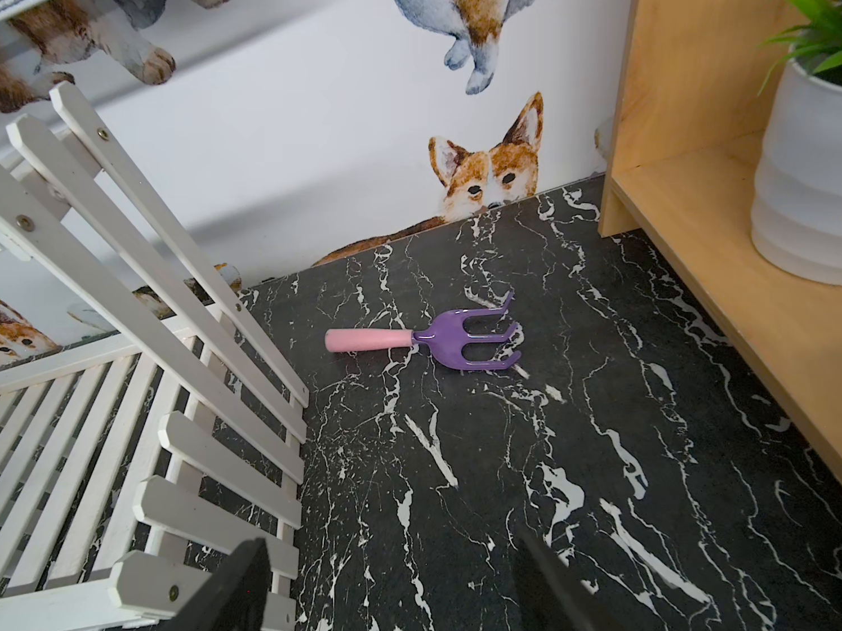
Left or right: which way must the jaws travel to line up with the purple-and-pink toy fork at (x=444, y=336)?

right

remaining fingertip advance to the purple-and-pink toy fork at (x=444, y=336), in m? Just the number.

0.296

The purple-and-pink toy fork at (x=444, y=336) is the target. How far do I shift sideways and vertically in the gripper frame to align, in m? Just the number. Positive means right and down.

[0.051, 0.084]

